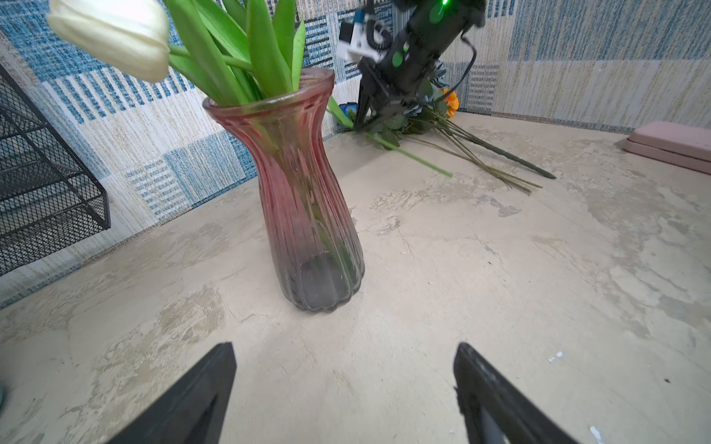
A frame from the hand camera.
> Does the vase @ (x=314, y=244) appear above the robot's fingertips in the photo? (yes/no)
Yes.
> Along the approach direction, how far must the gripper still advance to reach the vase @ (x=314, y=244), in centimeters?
13.7 centimeters.
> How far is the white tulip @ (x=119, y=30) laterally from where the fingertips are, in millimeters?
Something like 85 millimeters left.
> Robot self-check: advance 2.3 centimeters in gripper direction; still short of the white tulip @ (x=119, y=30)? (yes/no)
Yes
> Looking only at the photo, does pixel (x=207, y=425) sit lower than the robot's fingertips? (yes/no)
Yes.
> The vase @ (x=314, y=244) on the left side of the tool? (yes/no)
Yes
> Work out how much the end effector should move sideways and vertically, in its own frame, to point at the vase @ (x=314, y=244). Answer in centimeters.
The gripper should go 2.3 centimeters left and 4.1 centimeters down.
